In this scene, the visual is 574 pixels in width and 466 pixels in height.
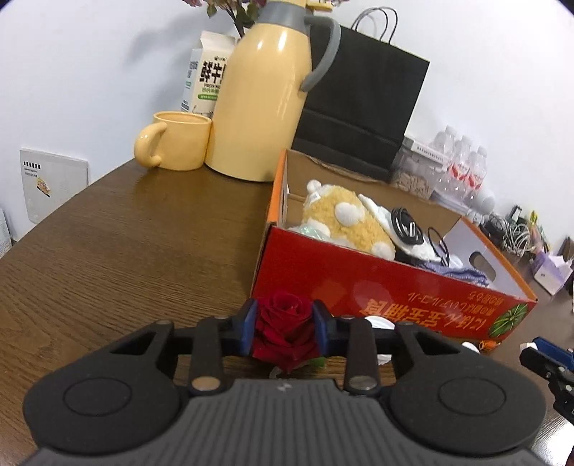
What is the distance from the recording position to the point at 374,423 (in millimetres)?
44

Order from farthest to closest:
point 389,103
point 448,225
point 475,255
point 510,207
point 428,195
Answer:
point 510,207
point 428,195
point 389,103
point 448,225
point 475,255

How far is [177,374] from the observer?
132 millimetres

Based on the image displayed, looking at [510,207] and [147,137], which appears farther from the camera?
[510,207]

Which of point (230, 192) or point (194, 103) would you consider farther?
point (194, 103)

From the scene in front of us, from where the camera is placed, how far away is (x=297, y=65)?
1.074 ft

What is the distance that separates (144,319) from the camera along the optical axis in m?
0.160

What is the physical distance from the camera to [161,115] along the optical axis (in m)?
0.367

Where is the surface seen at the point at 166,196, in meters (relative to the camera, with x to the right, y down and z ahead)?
(-0.145, -0.053, 0.303)

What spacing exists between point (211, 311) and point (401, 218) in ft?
0.620

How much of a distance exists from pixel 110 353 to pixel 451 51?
810 millimetres

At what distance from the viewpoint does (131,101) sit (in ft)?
1.845

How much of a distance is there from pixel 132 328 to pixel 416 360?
0.540 ft

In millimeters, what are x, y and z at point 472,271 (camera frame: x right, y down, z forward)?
(209, 36, 246)

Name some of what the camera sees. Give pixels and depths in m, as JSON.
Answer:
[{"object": "red cardboard box", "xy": [377, 283], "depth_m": 0.184}, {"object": "yellow mug", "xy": [178, 144], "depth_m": 0.351}, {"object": "yellow thermos", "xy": [265, 100], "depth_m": 0.344}, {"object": "yellow plush toy", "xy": [344, 218], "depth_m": 0.220}]

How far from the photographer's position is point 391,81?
43.8 centimetres

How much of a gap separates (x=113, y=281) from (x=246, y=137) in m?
0.277

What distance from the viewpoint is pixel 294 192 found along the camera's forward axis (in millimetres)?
389
